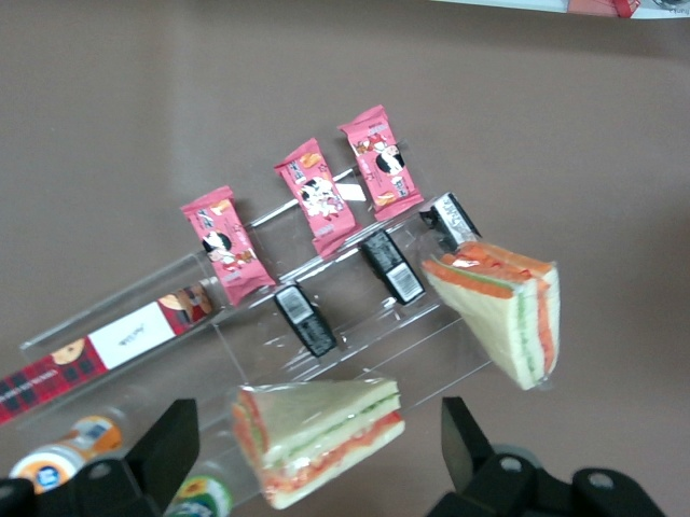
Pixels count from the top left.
tool-frame planar gripper move to the cream sandwich @ (501, 307): 4.5 in to the right, then 0.1 in up.
the greener sandwich @ (319, 436) offset left or right of the fingertips: 0.5 in to the left.
forward distance from the jaw tips along the gripper's axis to the greener sandwich @ (319, 436): 5.2 in.
forward reach from fingertips to the cream sandwich @ (501, 307): 5.2 in.
